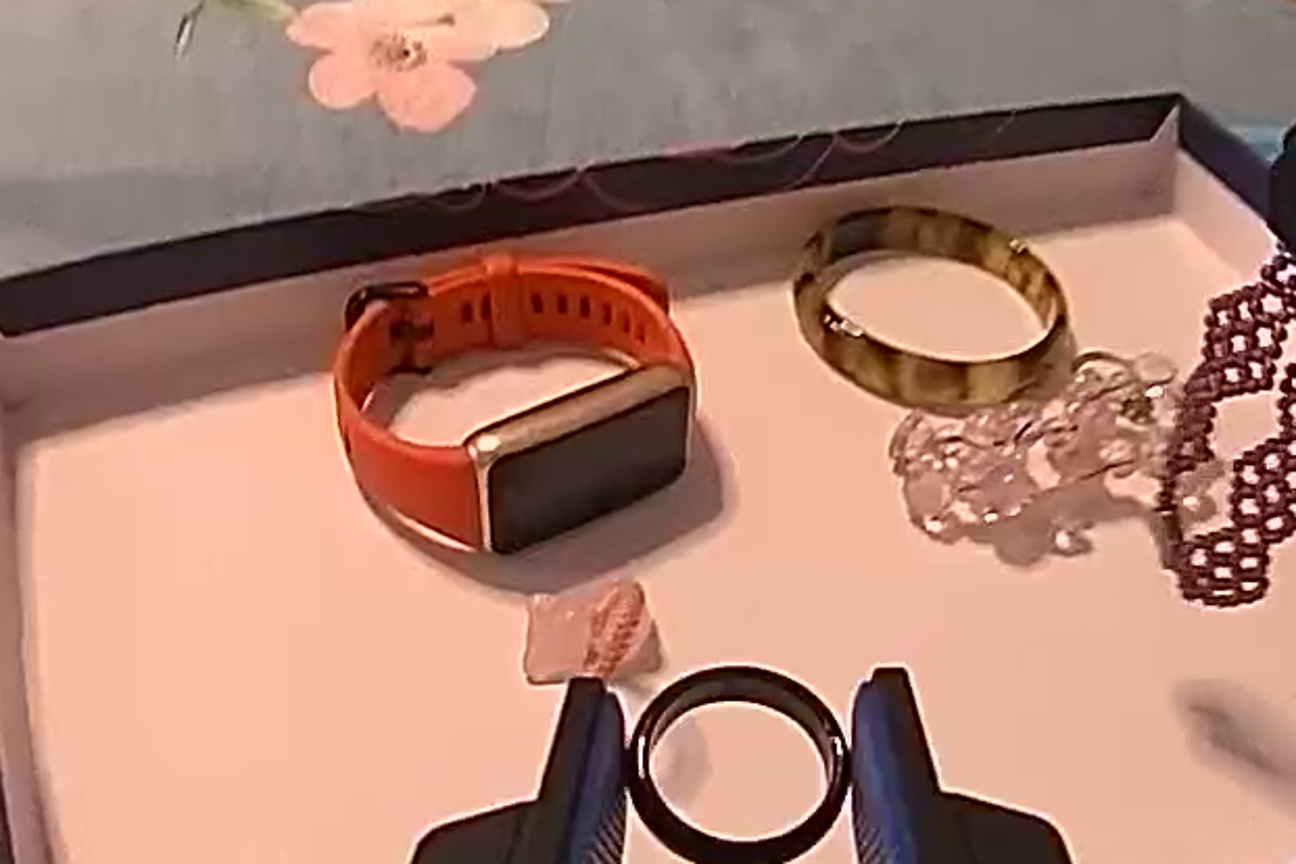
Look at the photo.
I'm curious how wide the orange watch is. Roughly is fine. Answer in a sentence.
It measures about 0.06 m.
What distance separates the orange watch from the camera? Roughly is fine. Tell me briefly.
Roughly 0.21 m from the viewpoint.
